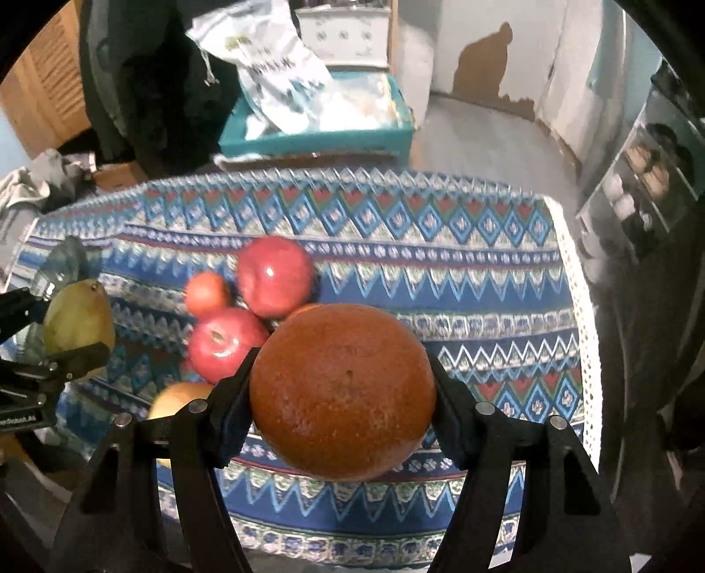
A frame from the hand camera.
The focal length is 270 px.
Q1. What's the camera depth reading for the box at (317,136)? [mm] Leave out the unit.
A1. 407

Q2. Can you tell how far the orange at (344,392) is from the camera? [mm] Leave out the unit.
A2. 72

Q3. Please identify which of the spot at pixel (317,142) and the spot at pixel (464,94) is nearest the camera.
A3. spot at pixel (317,142)

Q4. How much is the distance from the box at (317,136) to the spot at pixel (201,396)? [mm] Leave out the unit.
A4. 412

Q5. What's the length of the vector from the spot at pixel (317,142) to the orange at (344,392)? [mm] Leave out the unit.
A5. 443

Q6. What's farther from the viewpoint: the spot at pixel (201,396) or the spot at pixel (494,308)?
A6. spot at pixel (494,308)

Q7. Measured from the camera, is the spot at pixel (456,410) farther than the spot at pixel (389,515)?
A7. no

Q8. distance camera the spot at pixel (544,141)
[mm] Leave out the unit.
A8. 1018

